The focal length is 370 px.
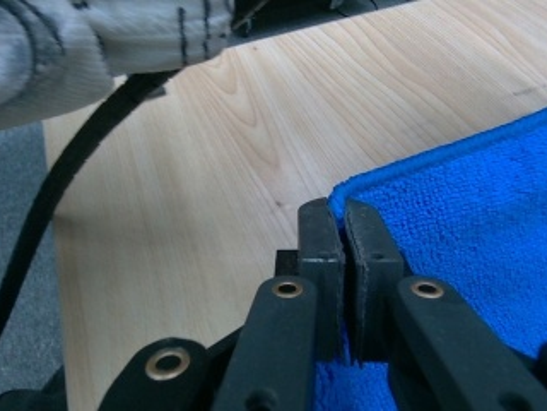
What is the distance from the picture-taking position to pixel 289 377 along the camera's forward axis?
5.0 cm

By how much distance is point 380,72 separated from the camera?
278 millimetres

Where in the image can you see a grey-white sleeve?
(35,43)

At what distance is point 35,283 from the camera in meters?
0.898

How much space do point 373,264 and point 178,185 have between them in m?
0.168

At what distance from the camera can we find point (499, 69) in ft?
0.893

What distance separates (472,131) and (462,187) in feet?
0.377

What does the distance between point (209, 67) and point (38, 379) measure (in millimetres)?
779

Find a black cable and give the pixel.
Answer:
[55,184]

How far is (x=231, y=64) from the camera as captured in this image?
296mm

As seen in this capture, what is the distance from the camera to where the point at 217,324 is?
17.1 centimetres

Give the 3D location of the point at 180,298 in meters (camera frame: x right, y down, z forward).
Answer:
(-0.044, 0.044, 0.180)

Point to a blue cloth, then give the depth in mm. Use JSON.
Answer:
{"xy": [530, 232], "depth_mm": 158}

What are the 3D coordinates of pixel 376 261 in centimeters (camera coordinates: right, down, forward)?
(2.1, 1.1, 7.4)

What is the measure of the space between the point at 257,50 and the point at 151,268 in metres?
0.201

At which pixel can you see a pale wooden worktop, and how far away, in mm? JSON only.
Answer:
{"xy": [223, 172], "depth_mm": 227}

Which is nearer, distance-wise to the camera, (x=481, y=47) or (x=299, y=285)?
(x=299, y=285)

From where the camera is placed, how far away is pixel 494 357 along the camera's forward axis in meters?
0.051

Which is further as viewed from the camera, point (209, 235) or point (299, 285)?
point (209, 235)

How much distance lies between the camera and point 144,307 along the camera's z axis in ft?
0.587

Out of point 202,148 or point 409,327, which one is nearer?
point 409,327
